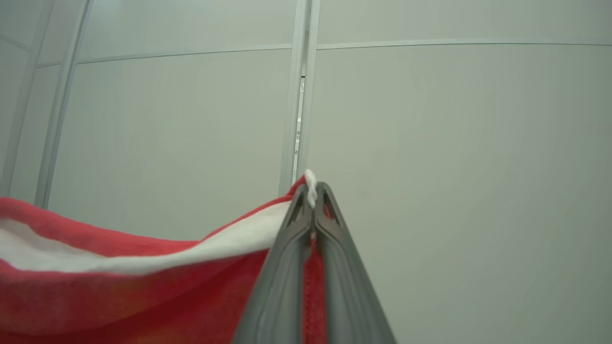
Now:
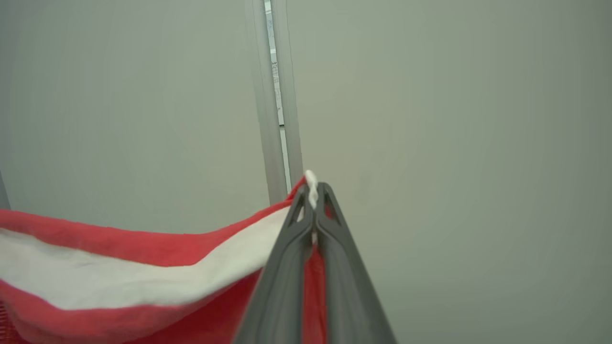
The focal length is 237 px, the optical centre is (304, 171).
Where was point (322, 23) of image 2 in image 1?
[327, 140]
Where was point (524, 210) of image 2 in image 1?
[434, 274]
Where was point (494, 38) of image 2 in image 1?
[420, 169]
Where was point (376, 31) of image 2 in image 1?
[357, 151]
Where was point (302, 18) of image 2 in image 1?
[316, 134]
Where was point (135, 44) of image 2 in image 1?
[205, 122]
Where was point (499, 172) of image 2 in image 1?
[420, 247]
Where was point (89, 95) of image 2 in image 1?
[158, 145]
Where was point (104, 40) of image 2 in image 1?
[182, 113]
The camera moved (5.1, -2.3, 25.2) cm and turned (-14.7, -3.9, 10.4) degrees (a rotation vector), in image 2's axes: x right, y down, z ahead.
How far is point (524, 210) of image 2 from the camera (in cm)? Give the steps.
Same point in image 1: (434, 274)
Lens distortion: too large to triangulate
Estimated depth ~ 38.2 cm
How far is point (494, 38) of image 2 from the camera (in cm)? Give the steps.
Same point in image 1: (420, 169)
Lens distortion: too large to triangulate
Estimated depth ~ 36.0 cm
